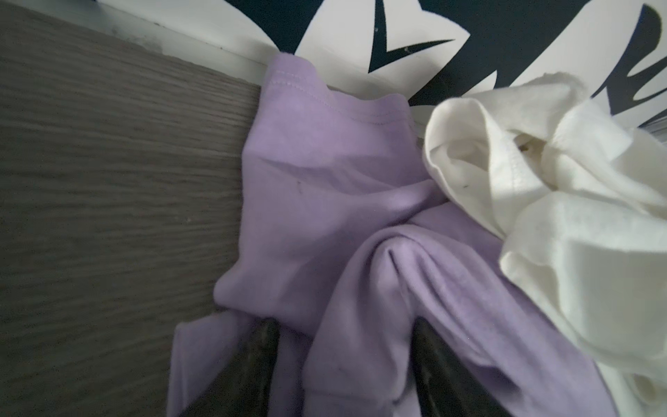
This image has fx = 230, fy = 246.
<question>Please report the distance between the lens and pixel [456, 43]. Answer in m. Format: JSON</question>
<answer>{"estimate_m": 0.186}</answer>
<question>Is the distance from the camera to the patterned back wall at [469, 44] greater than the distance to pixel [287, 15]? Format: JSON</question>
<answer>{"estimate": true}</answer>
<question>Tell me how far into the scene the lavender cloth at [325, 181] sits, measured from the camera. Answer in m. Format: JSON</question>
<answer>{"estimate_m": 0.122}</answer>
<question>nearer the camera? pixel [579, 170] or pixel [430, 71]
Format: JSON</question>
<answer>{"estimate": "pixel [579, 170]"}</answer>
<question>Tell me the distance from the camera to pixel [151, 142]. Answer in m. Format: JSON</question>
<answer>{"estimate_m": 0.096}</answer>
